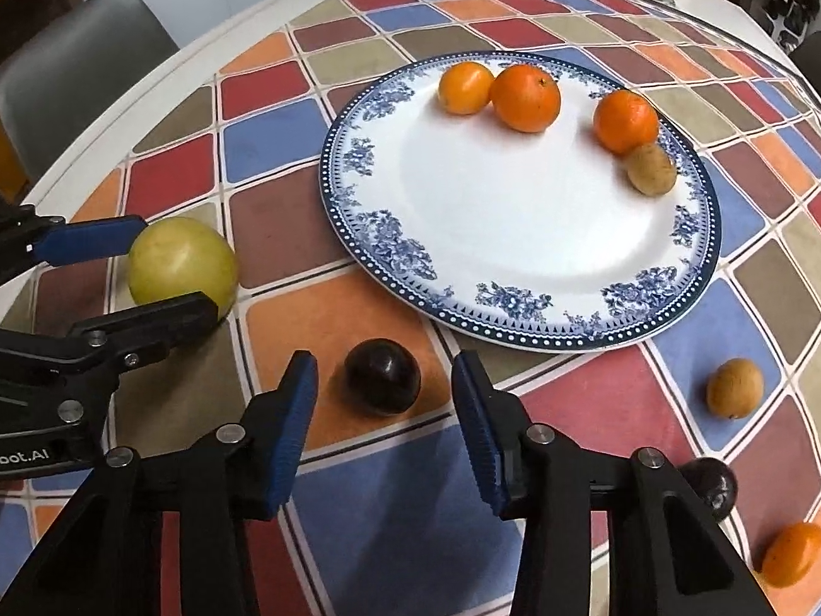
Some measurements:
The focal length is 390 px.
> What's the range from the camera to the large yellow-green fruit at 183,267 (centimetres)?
13.2 cm
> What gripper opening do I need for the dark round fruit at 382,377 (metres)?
0.026 m
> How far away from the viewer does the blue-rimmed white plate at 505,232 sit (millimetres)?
167 mm
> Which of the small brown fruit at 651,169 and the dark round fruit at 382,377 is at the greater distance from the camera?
The small brown fruit
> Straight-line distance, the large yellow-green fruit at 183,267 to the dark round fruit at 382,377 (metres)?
0.083 m
